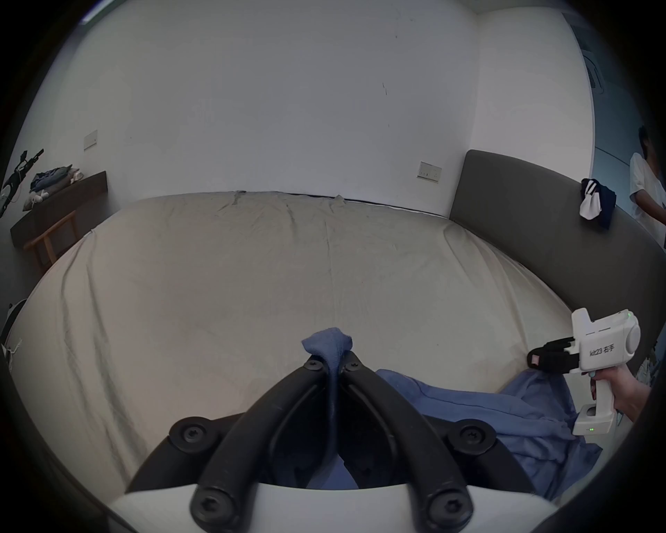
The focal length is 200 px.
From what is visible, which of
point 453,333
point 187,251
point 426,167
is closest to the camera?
point 453,333

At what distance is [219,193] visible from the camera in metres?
0.84

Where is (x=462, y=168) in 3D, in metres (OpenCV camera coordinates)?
(0.866, -0.669, 1.037)

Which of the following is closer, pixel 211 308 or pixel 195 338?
pixel 195 338

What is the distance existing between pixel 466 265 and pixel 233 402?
67.9 centimetres

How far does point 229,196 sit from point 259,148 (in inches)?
10.71

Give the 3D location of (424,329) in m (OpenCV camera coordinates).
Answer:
(0.154, 0.105, 0.304)

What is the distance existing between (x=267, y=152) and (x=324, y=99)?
0.38 m

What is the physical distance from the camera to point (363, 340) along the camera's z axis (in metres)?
0.27

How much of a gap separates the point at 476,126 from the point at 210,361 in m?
1.65

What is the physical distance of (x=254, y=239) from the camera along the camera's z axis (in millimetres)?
483

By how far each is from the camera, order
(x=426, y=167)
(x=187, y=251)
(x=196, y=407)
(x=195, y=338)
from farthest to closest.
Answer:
(x=426, y=167)
(x=187, y=251)
(x=195, y=338)
(x=196, y=407)

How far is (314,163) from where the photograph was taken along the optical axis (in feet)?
2.94

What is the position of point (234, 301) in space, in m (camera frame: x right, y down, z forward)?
(-0.162, 0.056, 0.295)

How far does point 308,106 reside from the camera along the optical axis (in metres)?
0.73

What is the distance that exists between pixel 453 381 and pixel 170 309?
0.45 m

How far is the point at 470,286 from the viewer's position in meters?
0.44

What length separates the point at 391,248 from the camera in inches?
21.97

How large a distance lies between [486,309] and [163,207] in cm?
117.2

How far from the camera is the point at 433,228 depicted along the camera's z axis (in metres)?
0.82

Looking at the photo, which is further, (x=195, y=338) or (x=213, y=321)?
(x=213, y=321)

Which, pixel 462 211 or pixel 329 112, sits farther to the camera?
pixel 462 211

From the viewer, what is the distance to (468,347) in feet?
0.90
